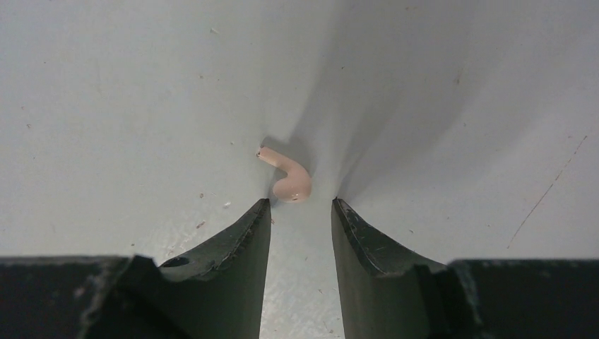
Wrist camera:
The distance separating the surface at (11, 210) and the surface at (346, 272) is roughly 182 millimetres.
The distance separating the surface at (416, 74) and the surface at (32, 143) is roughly 184 millimetres.
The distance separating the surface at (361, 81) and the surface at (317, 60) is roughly 21 millimetres.
